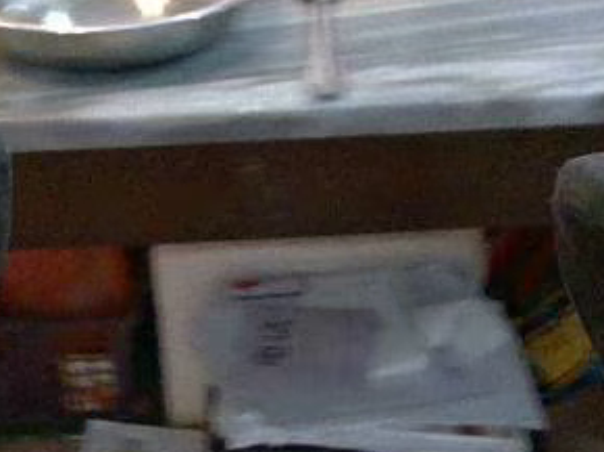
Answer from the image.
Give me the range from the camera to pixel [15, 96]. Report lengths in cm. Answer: Approx. 36.8 centimeters
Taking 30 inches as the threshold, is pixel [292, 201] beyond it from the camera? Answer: No
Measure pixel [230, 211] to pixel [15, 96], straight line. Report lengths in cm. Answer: Approx. 11.0 centimeters
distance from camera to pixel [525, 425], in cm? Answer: Approx. 83.0 centimeters
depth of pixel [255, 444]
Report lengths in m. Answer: Approx. 0.819 meters
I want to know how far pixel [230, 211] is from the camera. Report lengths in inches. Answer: Approx. 15.5 inches
